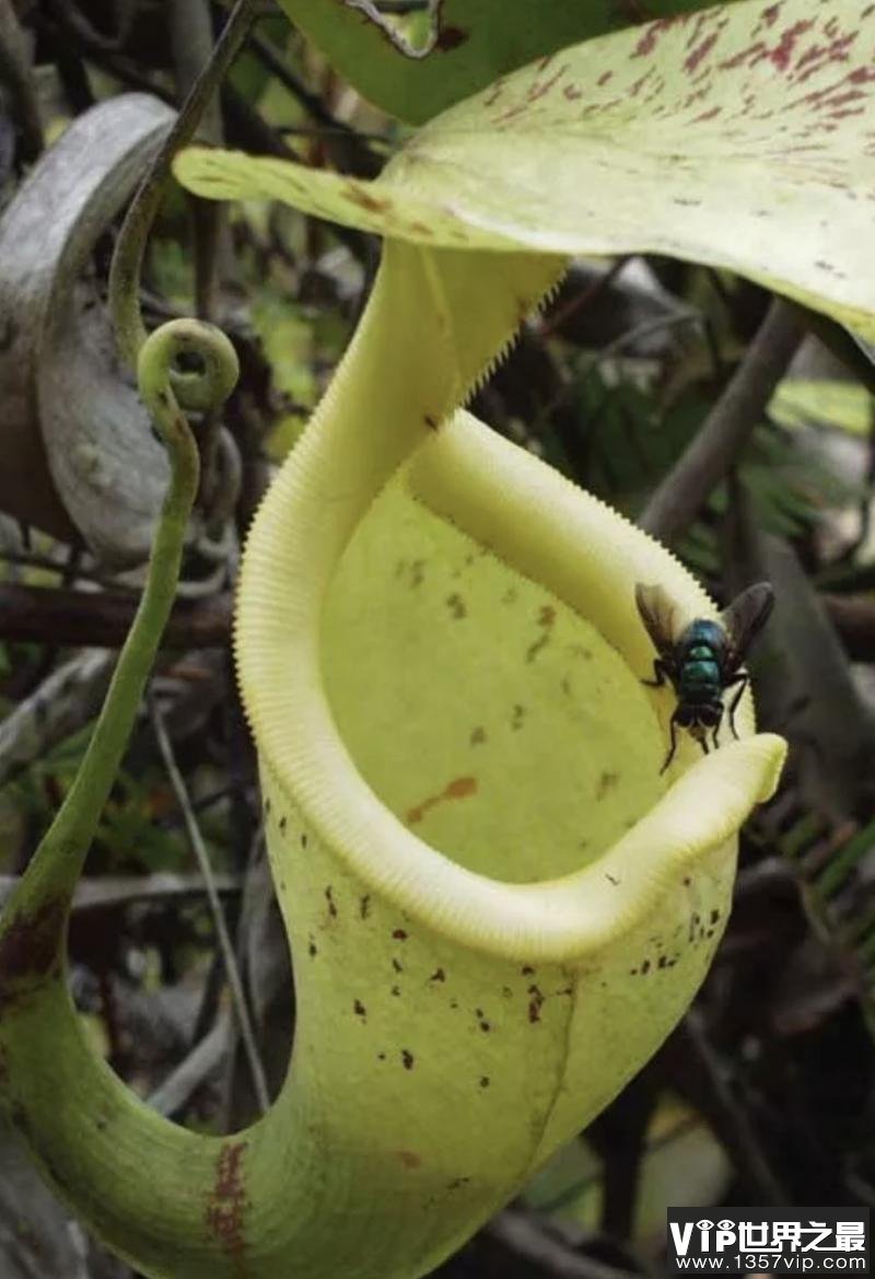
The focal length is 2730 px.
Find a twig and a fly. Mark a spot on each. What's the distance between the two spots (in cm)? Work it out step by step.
Twig: at (216, 909), depth ≈ 25.1 cm
Fly: at (702, 658), depth ≈ 20.5 cm
Offset across the image ≈ 4.7 cm
Depth offset = 25.1 - 20.5 = 4.6 cm
Total distance = sqrt(offset across the image^2 + depth offset^2) = sqrt(4.7^2 + 4.6^2) = 6.6 cm
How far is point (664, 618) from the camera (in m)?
0.208
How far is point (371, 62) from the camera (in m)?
0.199
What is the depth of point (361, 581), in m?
0.211
